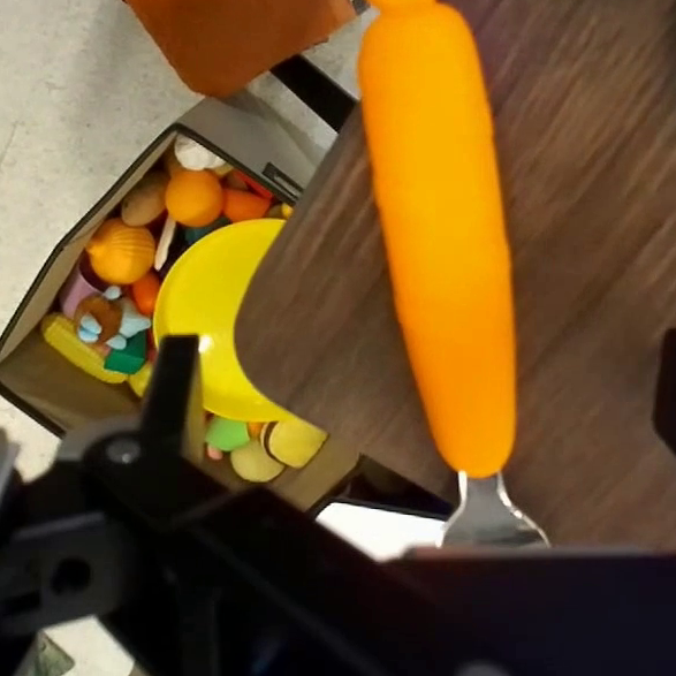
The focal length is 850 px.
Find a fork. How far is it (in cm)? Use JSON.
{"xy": [445, 228], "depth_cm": 14.5}
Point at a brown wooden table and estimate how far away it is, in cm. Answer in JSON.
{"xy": [599, 228], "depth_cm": 15.9}
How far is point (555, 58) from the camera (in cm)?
15.0
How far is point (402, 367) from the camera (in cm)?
17.3
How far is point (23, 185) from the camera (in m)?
0.92
